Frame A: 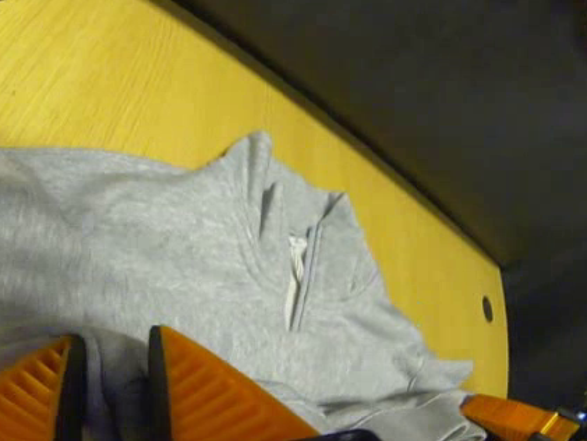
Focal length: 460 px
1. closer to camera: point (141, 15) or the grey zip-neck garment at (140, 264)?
The grey zip-neck garment at (140, 264).
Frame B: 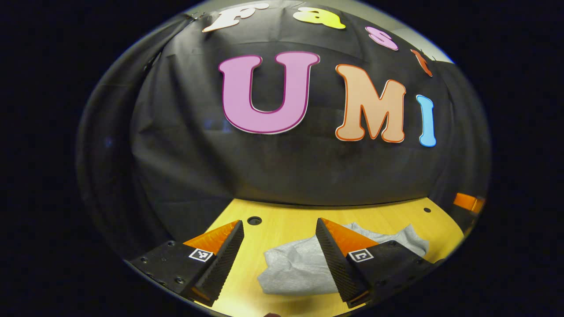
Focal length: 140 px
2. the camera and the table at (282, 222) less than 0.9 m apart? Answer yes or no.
Yes.
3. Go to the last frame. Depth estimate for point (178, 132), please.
0.368 m.
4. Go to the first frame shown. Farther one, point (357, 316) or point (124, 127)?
Point (357, 316).
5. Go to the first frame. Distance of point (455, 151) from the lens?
0.473 m.
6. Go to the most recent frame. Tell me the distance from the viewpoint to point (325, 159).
0.410 m.
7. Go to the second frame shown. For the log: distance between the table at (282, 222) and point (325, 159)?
0.287 m.
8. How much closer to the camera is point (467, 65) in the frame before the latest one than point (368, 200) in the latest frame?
0.083 m.
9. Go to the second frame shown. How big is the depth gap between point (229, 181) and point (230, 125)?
0.070 m.
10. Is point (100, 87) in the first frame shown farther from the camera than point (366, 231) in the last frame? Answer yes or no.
No.
